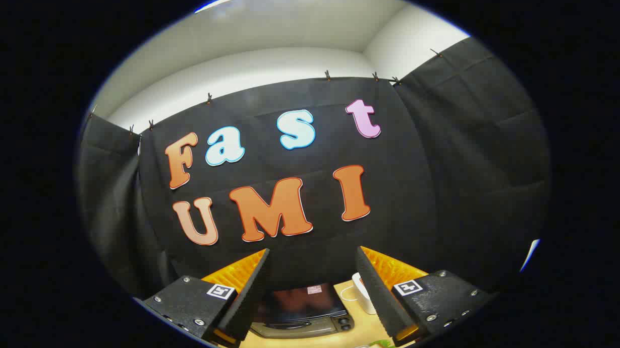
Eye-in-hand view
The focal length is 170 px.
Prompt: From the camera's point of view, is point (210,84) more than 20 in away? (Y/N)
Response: Y

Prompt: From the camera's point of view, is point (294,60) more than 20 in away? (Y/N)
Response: Y

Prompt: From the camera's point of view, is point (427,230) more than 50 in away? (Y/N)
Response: N

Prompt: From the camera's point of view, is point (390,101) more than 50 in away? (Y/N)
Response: N

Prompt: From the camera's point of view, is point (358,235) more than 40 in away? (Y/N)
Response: N

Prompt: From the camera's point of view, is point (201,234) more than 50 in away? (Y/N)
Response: N

